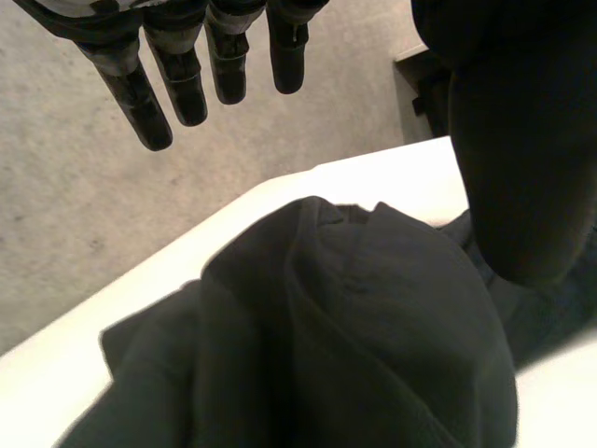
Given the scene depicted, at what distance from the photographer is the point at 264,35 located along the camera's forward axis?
38.92 inches

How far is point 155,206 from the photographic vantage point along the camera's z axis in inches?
28.92

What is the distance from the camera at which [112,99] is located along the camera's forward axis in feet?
2.25

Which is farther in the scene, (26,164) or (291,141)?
(291,141)

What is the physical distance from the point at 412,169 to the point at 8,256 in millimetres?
628

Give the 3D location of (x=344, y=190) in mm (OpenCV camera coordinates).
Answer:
(72, -58, 587)

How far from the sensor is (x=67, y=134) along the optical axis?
625 millimetres

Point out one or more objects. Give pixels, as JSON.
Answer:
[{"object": "bunched dark garment", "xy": [354, 337]}]

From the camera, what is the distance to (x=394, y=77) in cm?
156.4

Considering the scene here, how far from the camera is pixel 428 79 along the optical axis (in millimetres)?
1568

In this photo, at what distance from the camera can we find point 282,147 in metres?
1.02

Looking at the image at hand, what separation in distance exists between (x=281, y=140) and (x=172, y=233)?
1.390 feet

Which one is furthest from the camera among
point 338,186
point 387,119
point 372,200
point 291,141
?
point 387,119

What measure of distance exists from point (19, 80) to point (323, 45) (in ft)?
2.90

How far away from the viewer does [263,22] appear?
3.233ft

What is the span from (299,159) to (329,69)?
366mm

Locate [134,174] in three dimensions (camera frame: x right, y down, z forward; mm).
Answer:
(-320, -103, 708)

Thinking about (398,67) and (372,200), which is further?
(398,67)
